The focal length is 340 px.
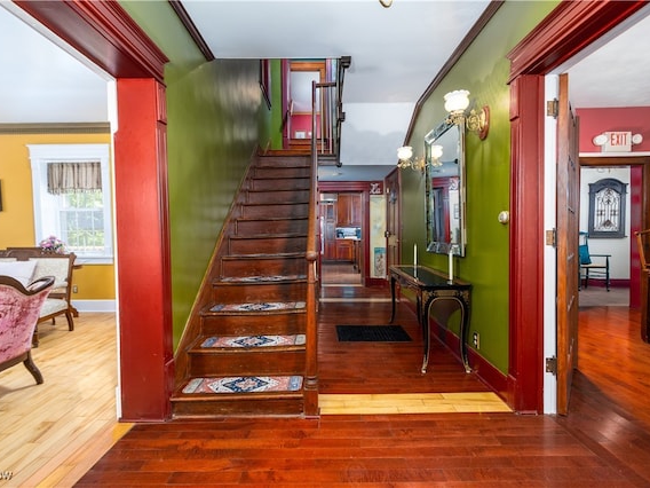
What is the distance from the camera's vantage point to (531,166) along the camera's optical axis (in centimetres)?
204

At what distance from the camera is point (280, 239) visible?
3419 millimetres

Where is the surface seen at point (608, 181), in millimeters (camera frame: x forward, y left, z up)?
(6916, -5577, 1228)

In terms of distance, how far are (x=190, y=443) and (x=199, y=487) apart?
350 millimetres

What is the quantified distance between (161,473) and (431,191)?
3224mm

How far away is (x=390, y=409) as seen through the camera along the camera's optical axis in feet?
7.11

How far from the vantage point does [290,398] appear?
2064 millimetres

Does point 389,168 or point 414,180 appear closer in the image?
point 414,180

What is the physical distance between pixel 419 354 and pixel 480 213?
137 cm

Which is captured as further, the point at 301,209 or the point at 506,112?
the point at 301,209

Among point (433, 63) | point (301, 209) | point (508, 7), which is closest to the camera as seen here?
point (508, 7)

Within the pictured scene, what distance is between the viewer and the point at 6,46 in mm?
2721

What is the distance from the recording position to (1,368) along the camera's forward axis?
2.35m

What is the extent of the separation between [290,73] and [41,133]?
4.31 metres

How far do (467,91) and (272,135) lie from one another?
4127mm

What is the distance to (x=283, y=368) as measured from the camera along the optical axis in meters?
2.35

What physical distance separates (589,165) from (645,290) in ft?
6.65

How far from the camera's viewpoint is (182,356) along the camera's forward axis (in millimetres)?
2237

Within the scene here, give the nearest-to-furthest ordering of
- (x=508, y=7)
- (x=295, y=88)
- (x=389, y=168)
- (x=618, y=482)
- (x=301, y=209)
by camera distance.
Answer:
(x=618, y=482), (x=508, y=7), (x=301, y=209), (x=389, y=168), (x=295, y=88)

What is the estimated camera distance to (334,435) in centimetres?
188

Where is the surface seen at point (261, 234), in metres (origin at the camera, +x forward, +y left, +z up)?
(3.54, 0.67, 0.10)

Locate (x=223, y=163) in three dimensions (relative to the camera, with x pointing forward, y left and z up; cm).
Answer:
(328, 98, 78)
